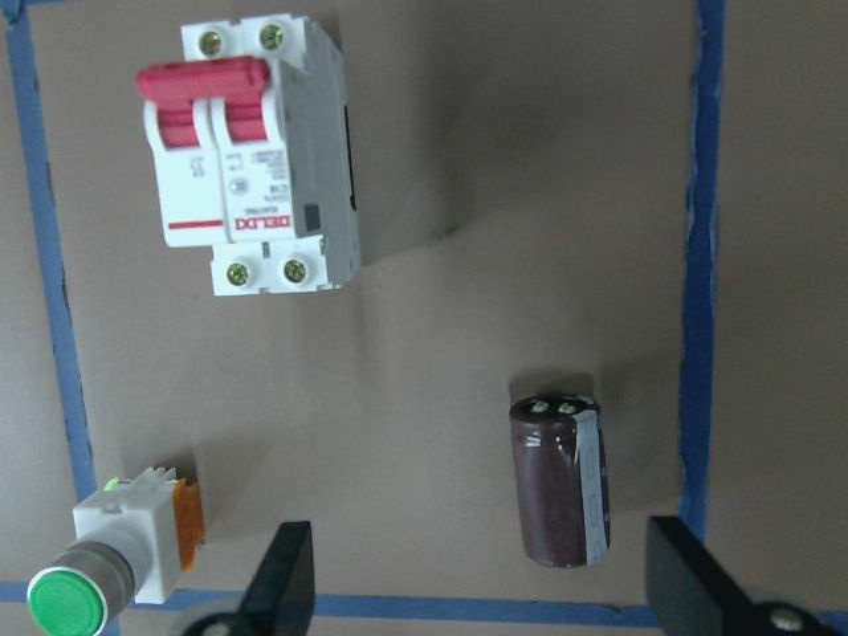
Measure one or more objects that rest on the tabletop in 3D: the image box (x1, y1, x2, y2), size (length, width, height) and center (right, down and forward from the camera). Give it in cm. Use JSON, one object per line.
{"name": "white circuit breaker", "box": [136, 15, 360, 295], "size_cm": [7.2, 3.7, 7.4], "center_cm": [-4.4, -4.5, 17.8]}
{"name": "brown cylindrical capacitor", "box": [510, 394, 611, 567], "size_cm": [5.2, 2.9, 2.7], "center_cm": [4.6, 5.3, 21.0]}

